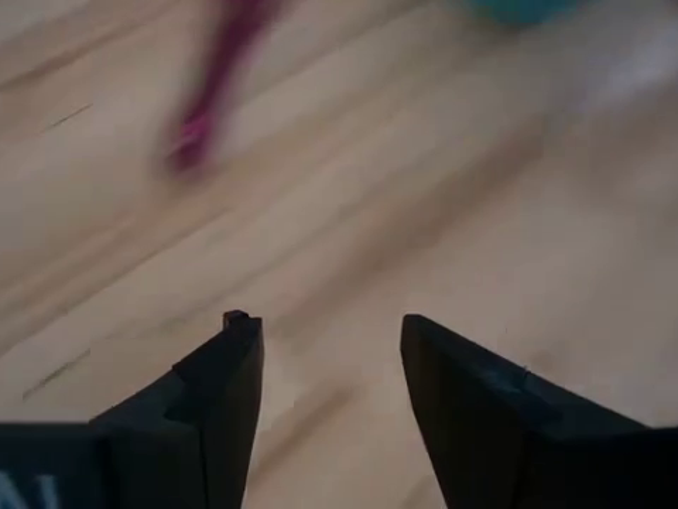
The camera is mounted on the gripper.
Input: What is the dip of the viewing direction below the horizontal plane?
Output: 65 degrees
